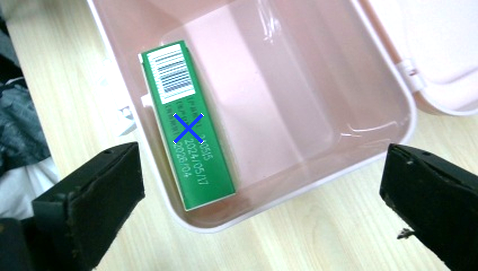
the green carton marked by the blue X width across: 28 mm
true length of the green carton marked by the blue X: 92 mm
